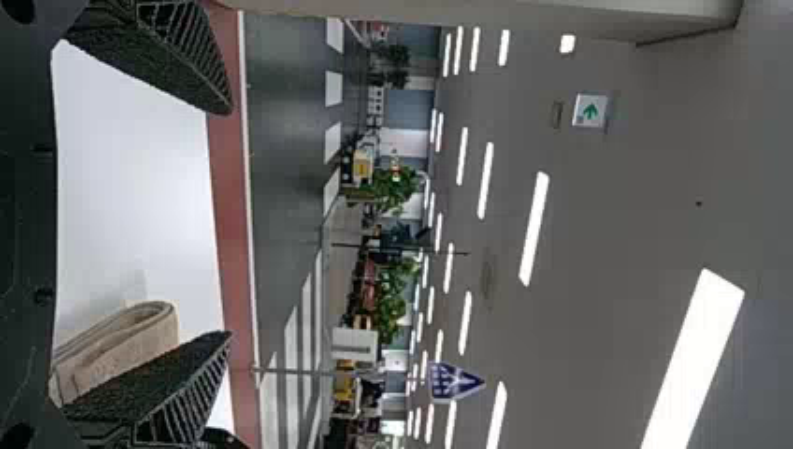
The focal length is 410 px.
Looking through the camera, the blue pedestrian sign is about 3.5 m away.
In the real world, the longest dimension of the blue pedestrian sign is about 0.5 m.
